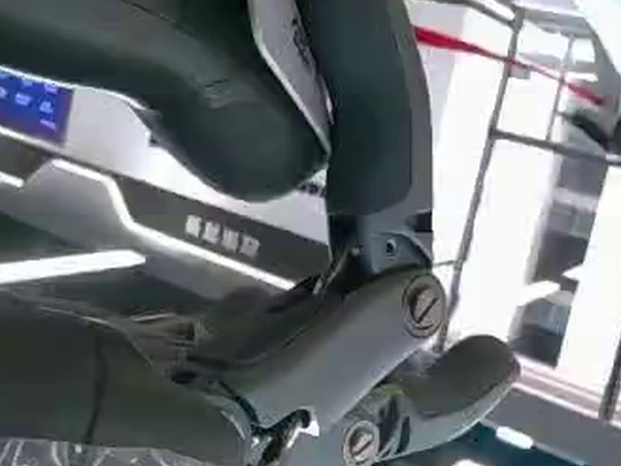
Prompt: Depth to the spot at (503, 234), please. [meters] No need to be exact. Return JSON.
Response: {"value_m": 4.4}

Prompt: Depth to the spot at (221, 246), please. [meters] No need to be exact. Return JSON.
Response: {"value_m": 4.7}

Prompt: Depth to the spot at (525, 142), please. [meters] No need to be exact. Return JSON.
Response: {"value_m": 4.3}

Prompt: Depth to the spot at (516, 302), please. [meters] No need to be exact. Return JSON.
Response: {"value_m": 4.4}

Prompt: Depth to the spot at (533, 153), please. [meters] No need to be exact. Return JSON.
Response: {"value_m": 4.3}

